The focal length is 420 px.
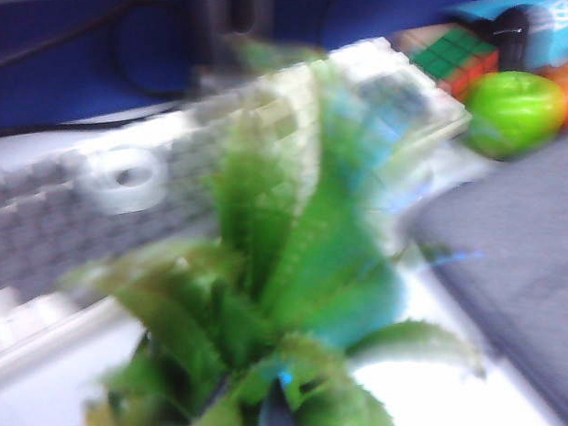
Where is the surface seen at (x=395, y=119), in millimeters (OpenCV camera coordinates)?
(101, -84, 376)

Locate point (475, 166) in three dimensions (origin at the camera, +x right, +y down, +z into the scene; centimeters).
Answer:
(17.9, -4.3, 38.7)

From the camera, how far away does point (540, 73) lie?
0.407 metres

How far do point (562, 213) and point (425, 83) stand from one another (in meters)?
0.174

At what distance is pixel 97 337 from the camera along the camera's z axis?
10.72 inches

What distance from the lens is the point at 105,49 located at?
1.300 feet

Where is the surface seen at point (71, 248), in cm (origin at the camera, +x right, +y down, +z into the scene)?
(-13.8, 2.3, 27.5)

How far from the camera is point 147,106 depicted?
44.2cm

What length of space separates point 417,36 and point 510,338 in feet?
1.285

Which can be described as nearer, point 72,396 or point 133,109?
point 72,396

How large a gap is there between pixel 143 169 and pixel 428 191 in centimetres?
23.3

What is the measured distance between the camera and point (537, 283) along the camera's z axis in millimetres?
274

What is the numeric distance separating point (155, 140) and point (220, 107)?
0.218 feet

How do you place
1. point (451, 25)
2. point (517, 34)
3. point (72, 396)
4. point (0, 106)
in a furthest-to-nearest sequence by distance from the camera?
point (451, 25) > point (517, 34) > point (0, 106) > point (72, 396)

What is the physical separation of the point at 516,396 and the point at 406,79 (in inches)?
11.31

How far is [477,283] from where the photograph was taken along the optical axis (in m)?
0.277

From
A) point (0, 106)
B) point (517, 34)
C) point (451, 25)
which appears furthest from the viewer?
point (451, 25)

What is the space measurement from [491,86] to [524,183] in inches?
4.17

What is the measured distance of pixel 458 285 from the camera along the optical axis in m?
0.287

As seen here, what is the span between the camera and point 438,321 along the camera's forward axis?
28.3cm

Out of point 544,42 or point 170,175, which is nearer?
point 170,175

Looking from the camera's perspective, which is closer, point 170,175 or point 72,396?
point 72,396

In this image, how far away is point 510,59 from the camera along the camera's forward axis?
1.393 ft
